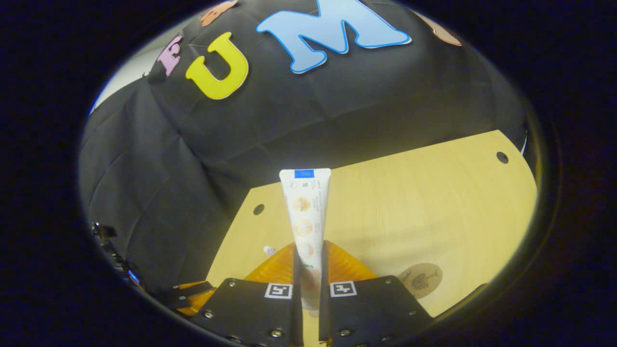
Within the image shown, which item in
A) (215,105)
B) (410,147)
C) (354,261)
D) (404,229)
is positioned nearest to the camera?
(354,261)

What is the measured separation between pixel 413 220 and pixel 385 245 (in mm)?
83

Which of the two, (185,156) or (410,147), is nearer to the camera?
(410,147)

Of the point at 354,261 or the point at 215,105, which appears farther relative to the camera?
the point at 215,105

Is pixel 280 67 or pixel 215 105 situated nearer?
pixel 280 67

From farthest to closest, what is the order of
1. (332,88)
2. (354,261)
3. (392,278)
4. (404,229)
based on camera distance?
1. (332,88)
2. (404,229)
3. (354,261)
4. (392,278)

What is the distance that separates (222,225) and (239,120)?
721 millimetres

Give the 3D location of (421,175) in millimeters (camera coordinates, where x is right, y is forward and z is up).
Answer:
(297, 336, 7)

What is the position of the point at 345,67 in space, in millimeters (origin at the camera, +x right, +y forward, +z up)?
(95, 304, 330)

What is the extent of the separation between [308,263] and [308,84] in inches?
18.56

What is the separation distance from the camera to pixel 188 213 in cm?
74.1

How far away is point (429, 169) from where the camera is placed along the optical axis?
1.082 feet

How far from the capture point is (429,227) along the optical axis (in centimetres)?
23.0

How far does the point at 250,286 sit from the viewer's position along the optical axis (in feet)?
0.205

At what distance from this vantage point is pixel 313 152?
0.547 metres

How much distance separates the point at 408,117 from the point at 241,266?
708mm

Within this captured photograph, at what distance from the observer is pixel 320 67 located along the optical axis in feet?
1.068

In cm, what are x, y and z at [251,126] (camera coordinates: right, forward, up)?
(-22.2, 53.5, 22.2)

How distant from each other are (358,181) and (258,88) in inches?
18.69

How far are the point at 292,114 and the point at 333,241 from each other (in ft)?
1.433

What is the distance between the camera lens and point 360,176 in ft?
1.497

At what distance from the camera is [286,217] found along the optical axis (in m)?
0.471

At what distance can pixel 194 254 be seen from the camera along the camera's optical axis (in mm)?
649
